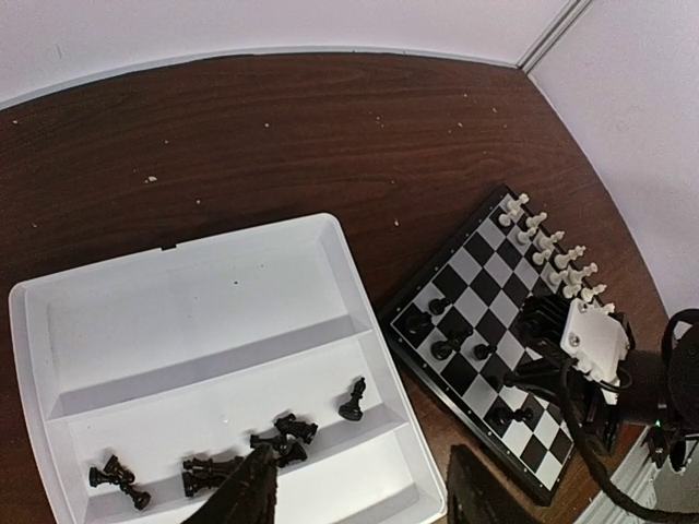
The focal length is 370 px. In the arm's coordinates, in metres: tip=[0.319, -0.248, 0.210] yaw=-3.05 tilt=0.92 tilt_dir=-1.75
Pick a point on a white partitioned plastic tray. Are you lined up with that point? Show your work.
White partitioned plastic tray: at (156, 357)
Where the gripper would land if it went straight down: (278, 443)
Gap right in the image ≈ -0.102 m
Gap up in the image ≈ 0.056 m
Image right, in the arm's axes = (cos(yaw), sin(yaw)) = (cos(-3.05), sin(-3.05)) = (-0.996, -0.091)
Image up, in the arm's axes = (-sin(yaw), cos(yaw)) = (0.091, -0.996)
Move = gap right * image right + gap up * image up = -0.102 * (-0.996, -0.091) + 0.056 * (0.091, -0.996) = (0.107, -0.046) m
Target = tip + move = (0.319, -0.248) + (0.107, -0.046) = (0.426, -0.294) m
Length of the move = sqrt(0.107^2 + (-0.046)^2) = 0.116 m
Lined up (within 0.02 m)? 0.116 >= 0.02, so no
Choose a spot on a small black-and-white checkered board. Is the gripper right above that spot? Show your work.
Small black-and-white checkered board: at (486, 272)
Where the gripper would land if it went straight down: (278, 443)
Gap right in the image ≈ 0.203 m
Gap up in the image ≈ 0.173 m
Image right, in the arm's axes = (cos(yaw), sin(yaw)) = (cos(-3.05), sin(-3.05)) = (-0.996, -0.091)
Image up, in the arm's axes = (-sin(yaw), cos(yaw)) = (0.091, -0.996)
Move = gap right * image right + gap up * image up = 0.203 * (-0.996, -0.091) + 0.173 * (0.091, -0.996) = (-0.186, -0.191) m
Target = tip + move = (0.319, -0.248) + (-0.186, -0.191) = (0.133, -0.439) m
Length of the move = sqrt((-0.186)^2 + (-0.191)^2) = 0.267 m
Lined up (within 0.02 m)? 0.267 >= 0.02, so no
